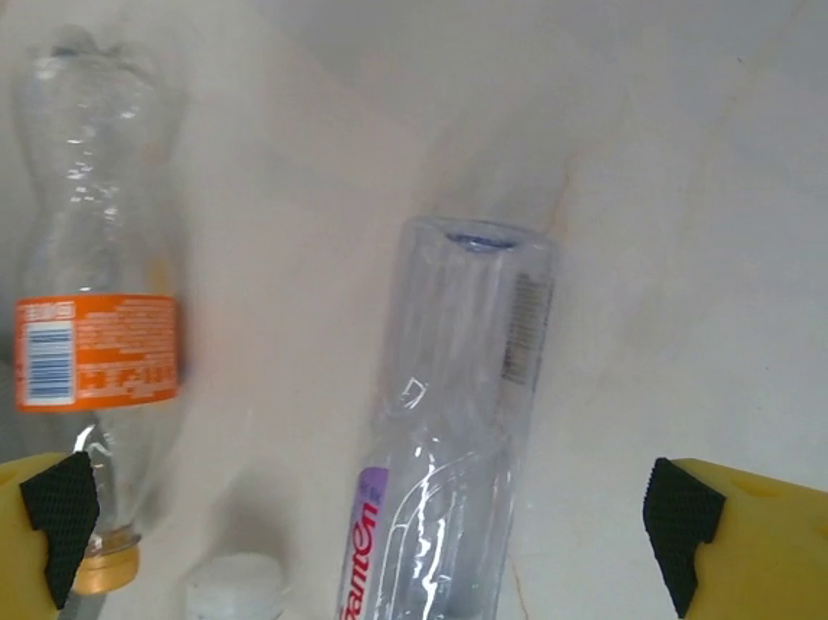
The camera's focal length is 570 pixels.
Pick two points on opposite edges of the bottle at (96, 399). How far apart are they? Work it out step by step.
Actual span: about 25.4 cm
Edge pixels: (96, 45), (96, 593)
Span in pixels = 593 - 45 = 548 px
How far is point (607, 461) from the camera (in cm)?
20.0
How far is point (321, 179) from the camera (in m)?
0.261
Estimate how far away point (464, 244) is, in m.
0.198
